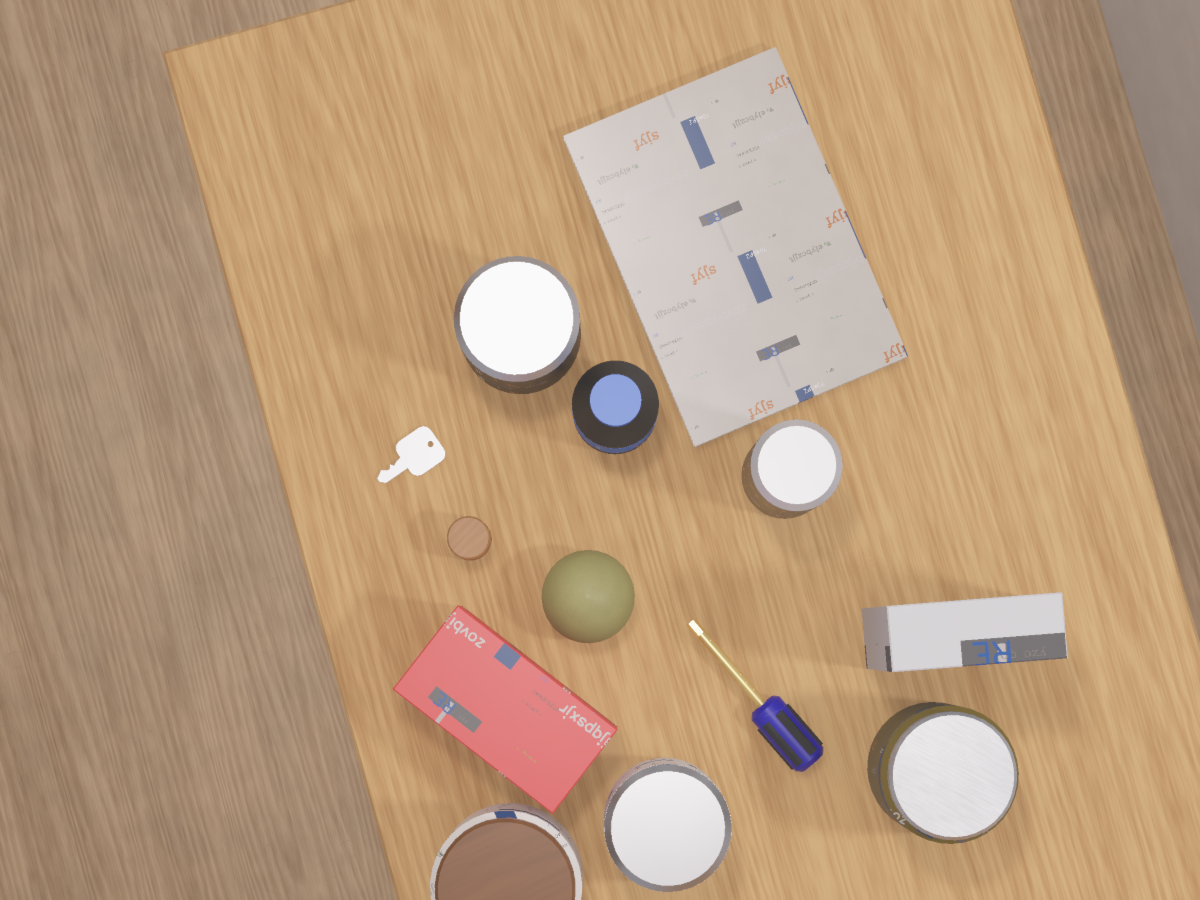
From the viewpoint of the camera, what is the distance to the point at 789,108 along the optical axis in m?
2.048

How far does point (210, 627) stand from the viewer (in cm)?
272.2

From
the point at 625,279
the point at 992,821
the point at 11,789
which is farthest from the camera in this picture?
the point at 11,789

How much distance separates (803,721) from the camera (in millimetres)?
2025

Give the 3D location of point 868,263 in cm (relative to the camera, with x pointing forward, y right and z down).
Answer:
(204.4, 16.5, -11.5)

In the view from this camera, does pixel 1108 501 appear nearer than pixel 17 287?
Yes

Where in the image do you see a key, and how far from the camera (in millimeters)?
(415,454), 2046 millimeters

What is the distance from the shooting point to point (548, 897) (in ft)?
6.299

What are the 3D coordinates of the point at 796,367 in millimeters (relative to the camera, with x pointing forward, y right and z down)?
(2039, 121, -51)

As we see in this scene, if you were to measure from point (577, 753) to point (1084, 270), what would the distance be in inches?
17.19

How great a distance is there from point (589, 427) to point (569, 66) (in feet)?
0.802

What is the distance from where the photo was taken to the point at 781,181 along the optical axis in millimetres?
2046

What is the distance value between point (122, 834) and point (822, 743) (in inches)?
34.50

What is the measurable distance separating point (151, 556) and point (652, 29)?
84.8cm

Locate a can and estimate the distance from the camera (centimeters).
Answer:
(791, 469), 191.5 centimeters

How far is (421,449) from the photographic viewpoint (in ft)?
6.713

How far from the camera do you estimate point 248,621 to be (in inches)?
107.18

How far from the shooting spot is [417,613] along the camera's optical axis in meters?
2.044

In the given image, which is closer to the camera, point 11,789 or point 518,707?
point 518,707
